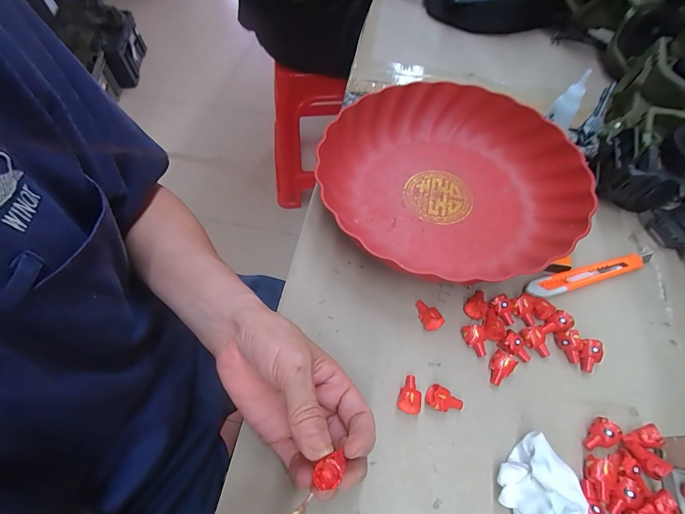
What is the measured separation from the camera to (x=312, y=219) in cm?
33.8

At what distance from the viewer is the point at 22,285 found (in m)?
0.177

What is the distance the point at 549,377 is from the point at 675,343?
117mm

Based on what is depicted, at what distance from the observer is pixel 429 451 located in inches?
9.57

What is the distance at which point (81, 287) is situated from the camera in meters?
0.209

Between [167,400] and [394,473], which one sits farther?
[167,400]

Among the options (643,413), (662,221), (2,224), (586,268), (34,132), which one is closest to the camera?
(2,224)

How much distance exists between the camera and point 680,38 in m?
0.388

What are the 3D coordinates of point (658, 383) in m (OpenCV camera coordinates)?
(0.250, 0.100, 0.271)

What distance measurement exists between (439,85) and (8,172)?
37.2 cm

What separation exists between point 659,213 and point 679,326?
0.399 ft

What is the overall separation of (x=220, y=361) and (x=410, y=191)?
245 mm

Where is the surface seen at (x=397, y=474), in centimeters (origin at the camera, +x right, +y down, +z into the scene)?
(3.8, 14.9, 23.5)

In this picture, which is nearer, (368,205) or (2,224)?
(2,224)

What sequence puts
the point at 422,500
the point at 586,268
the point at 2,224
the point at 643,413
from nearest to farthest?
the point at 2,224, the point at 422,500, the point at 643,413, the point at 586,268

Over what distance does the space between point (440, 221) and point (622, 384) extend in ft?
0.645

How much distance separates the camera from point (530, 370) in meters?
0.274

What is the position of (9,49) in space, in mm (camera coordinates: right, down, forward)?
(-171, -106, 176)

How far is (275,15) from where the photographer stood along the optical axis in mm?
737

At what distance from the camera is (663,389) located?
0.881ft

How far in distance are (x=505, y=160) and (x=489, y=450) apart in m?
0.289

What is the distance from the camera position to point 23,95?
18.3cm

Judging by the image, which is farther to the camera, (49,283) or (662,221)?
(662,221)
